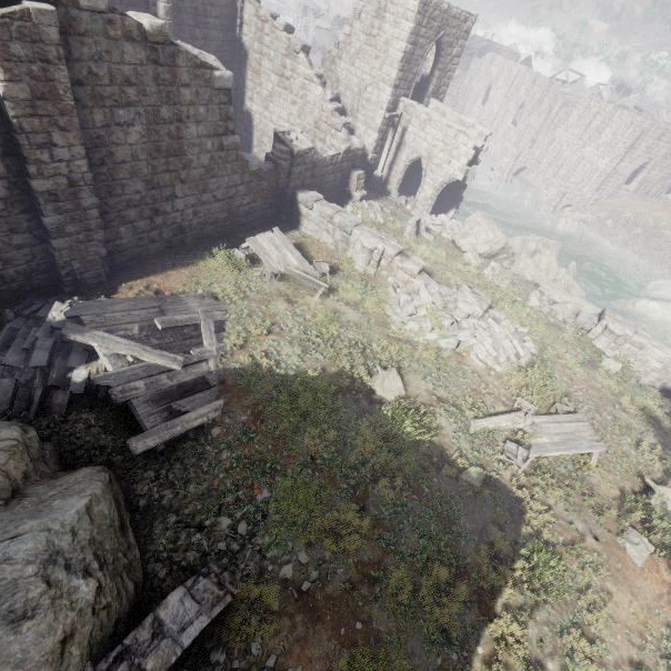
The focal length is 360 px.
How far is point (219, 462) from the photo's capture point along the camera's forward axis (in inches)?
318

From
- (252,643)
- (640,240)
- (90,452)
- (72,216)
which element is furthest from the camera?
(640,240)

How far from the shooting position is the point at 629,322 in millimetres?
15589

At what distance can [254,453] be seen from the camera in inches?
328

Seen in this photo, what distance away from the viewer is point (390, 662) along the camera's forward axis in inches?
241

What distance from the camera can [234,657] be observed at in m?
5.81

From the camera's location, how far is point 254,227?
16337mm

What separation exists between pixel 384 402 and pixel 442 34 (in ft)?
73.1

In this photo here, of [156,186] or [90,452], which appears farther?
[156,186]

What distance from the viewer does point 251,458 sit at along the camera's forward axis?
823 cm

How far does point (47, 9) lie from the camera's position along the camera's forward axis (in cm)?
707

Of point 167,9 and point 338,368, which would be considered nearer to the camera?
point 338,368

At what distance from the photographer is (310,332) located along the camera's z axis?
1185 centimetres

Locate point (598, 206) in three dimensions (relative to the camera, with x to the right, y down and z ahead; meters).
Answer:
(28.84, -14.20, 38.31)

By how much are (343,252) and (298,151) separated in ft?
15.0

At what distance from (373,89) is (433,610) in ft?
81.5

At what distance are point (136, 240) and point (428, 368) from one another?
10.7 m

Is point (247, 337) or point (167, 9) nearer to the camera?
point (247, 337)

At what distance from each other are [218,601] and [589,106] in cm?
5041

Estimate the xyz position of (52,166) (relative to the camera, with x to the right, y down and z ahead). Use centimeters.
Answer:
(-679, -407, 869)

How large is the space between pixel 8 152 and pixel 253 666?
37.9ft

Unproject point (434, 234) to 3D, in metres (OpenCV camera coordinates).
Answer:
(5.76, -5.81, 20.40)

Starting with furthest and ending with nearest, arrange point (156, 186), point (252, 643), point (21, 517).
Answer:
point (156, 186)
point (252, 643)
point (21, 517)
